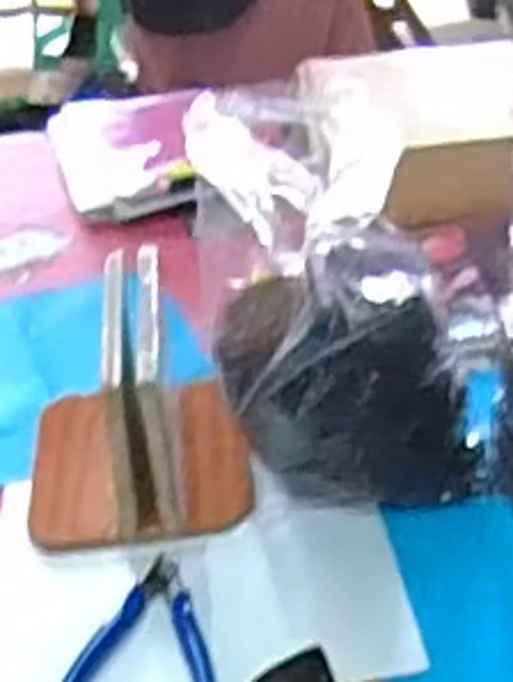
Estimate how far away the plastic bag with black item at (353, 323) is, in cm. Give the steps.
Endpoints: (261, 93), (382, 508)
Real size ≈ 24.9 cm
Apparent size = √((382 - 261)² + (508 - 93)²) = 432 px
Focal length ≈ 1280 px
Distance from the camera = focal length · real size / apparent size = 1280 · 24.9 / 432 = 73.8 cm
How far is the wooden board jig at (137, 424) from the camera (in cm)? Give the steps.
Endpoints: (141, 246), (141, 546)
Real size ≈ 18.4 cm
Apparent size = 546 - 246 = 300 px
Distance from the camera = focal length · real size / apparent size = 1280 · 18.4 / 300 = 78.5 cm
